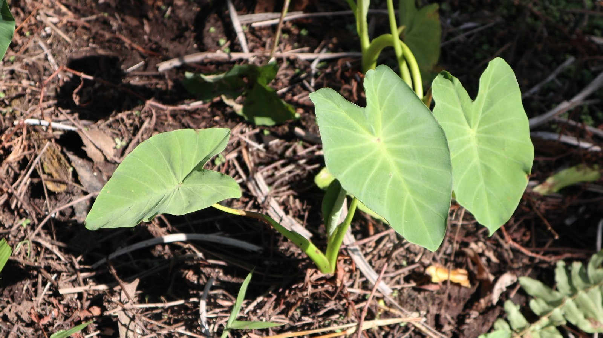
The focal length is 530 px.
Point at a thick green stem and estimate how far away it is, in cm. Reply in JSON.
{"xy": [288, 234], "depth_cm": 70.0}
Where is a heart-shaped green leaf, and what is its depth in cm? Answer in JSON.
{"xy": [389, 155], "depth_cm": 63.5}
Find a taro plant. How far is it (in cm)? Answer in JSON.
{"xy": [357, 161], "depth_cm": 61.0}
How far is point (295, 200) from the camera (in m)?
0.855
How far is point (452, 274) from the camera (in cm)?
87.4
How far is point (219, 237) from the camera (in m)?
0.798
